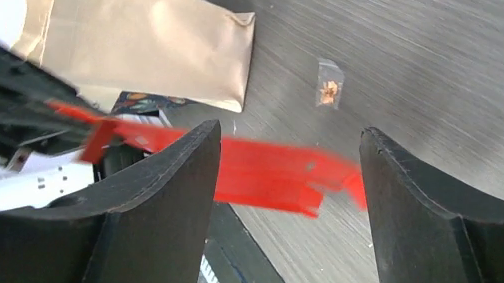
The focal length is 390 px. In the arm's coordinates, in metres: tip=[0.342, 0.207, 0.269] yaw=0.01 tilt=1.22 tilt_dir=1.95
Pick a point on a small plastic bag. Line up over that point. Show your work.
Small plastic bag: at (329, 74)
Going straight down, the gripper lands at: (502, 147)
Offset right in the picture ~ -0.184 m
Offset up in the picture ~ 0.089 m
Picture right, in the arm's axes = (cos(yaw), sin(yaw)) = (cos(0.01), sin(0.01)) = (1.000, 0.010)
Picture up, in the arm's axes = (-sin(yaw), cos(yaw)) = (-0.010, 1.000)
Move = offset right * picture right + offset up * picture up = -0.184 * (1.000, 0.010) + 0.089 * (-0.010, 1.000) = (-0.185, 0.087) m
Goal = tip + move = (0.342, 0.207) + (-0.185, 0.087) = (0.157, 0.294) m
Length of the move = sqrt((-0.185)**2 + 0.087**2) = 0.204 m
Lined up to begin with (within 0.02 m)? 0.204 >= 0.02, so no
